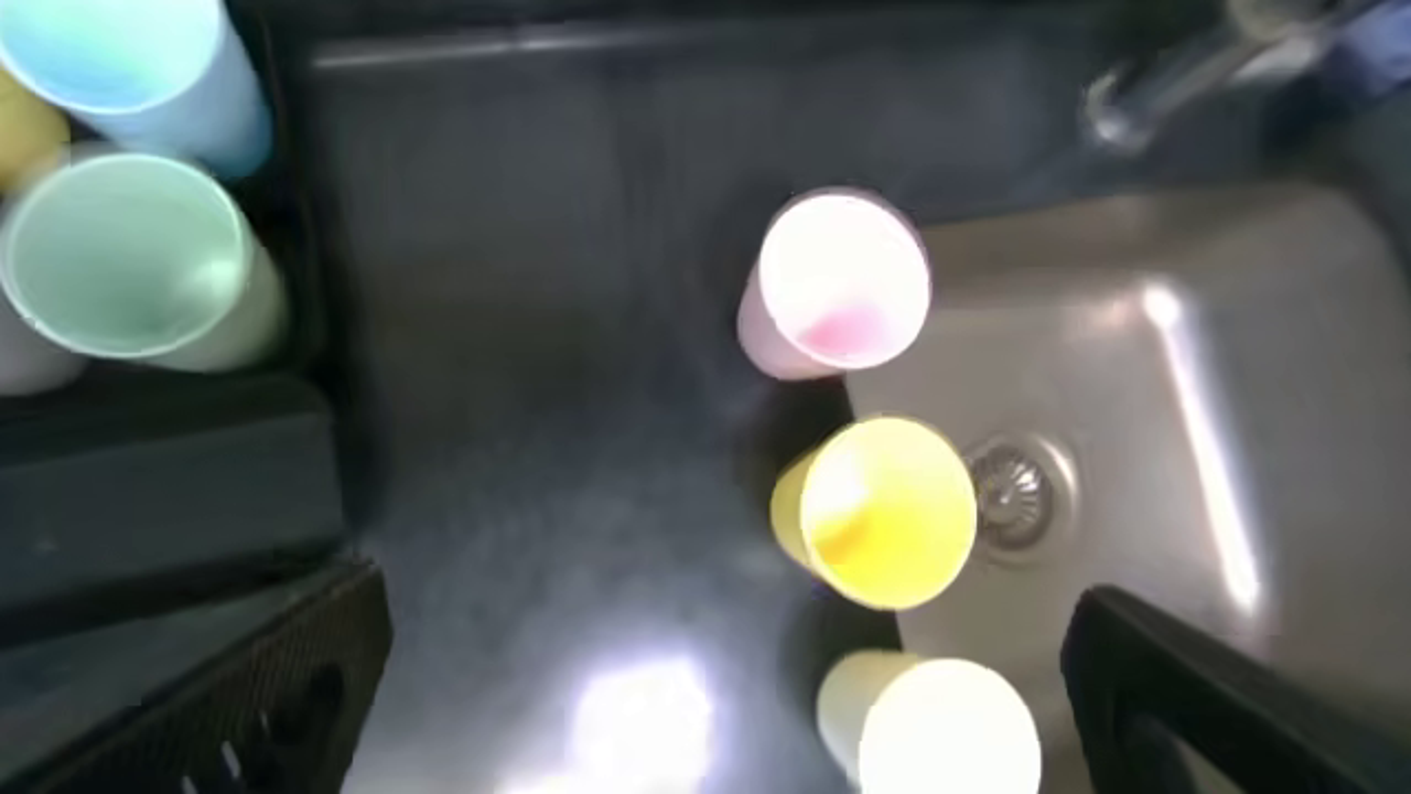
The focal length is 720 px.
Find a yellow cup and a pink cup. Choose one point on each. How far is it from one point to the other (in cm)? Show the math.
Yellow cup: pixel (874, 497), depth ≈ 34.9 cm
Pink cup: pixel (834, 305), depth ≈ 36.7 cm
Gap in the image plane ≈ 9.7 cm
Depth gap = 36.7 − 34.9 = 1.8 cm
Total distance = √(gap in the image plane² + depth gap²) = √(9.7² + 1.8²) = 9.9 cm
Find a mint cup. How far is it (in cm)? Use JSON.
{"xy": [139, 276], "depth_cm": 27.6}
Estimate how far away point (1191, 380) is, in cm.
44.5
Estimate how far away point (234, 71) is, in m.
0.27
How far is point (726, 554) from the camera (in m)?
0.36
